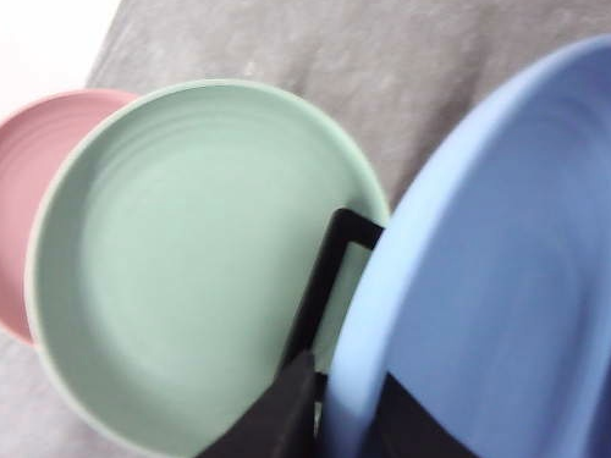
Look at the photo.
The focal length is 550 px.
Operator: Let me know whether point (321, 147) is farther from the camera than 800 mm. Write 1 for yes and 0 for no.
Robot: 0
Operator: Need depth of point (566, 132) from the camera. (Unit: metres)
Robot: 0.176 m
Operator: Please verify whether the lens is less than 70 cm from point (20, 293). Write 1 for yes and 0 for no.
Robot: 1
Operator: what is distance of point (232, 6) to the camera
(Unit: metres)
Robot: 0.640 m
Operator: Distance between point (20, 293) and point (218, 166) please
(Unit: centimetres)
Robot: 20.8 cm
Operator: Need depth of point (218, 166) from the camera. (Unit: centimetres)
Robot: 30.2 cm
